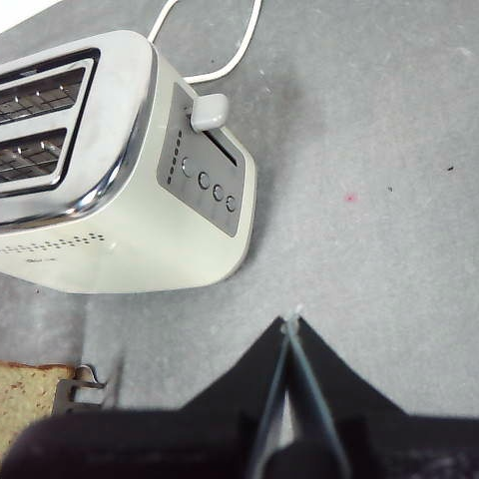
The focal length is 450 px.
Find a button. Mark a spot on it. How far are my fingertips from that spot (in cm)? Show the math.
Where the fingertips would meet: at (296, 325), depth ~ 13.4 cm
Button: at (211, 111), depth ~ 32.6 cm
Forward = object depth - fingertip depth = 32.6 - 13.4 = 19.2 cm
Right of the fingertips ~ -6.2 cm
Down from the fingertips ~ -11.8 cm
Straight-line distance = sqrt(forward**2 + right**2 + down**2) = sqrt(19.2**2 + (-6.2)**2 + (-11.8)**2) = 23.4 cm
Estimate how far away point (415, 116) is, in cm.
41.8
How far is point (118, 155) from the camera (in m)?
0.281
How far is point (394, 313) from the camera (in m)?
0.359
